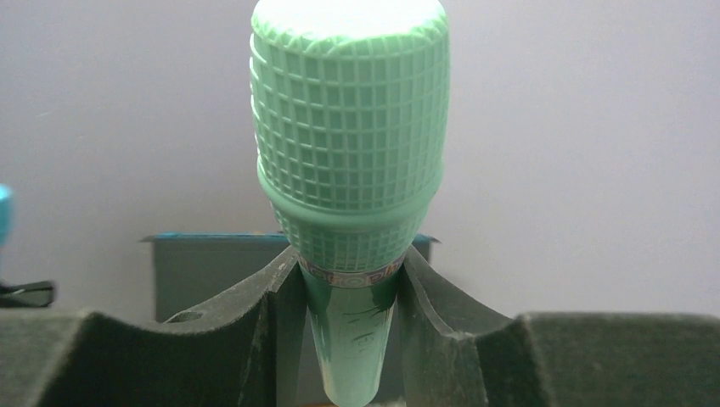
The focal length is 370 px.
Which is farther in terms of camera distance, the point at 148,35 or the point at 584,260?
the point at 584,260

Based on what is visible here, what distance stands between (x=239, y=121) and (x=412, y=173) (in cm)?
77.1

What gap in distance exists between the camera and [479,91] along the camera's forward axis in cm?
62.0

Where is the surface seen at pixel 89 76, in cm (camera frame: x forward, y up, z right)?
(52.8, 18.1, -40.2)

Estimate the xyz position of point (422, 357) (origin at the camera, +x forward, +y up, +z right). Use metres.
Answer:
(0.077, -0.033, 0.012)

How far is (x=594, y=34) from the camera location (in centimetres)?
51.8

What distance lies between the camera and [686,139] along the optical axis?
48.9cm

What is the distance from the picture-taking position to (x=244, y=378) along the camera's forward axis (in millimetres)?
70

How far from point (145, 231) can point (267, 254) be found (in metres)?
0.282

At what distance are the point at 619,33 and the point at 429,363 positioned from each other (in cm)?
61.4

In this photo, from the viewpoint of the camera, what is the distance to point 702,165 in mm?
487

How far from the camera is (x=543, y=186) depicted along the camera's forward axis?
2.013 ft

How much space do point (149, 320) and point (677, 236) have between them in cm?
96.5

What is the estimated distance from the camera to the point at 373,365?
0.147 metres

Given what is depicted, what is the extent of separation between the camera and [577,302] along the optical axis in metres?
0.645

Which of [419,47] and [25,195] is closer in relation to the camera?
[419,47]

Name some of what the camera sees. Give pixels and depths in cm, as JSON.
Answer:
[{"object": "microphone", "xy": [349, 153], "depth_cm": 7.4}]
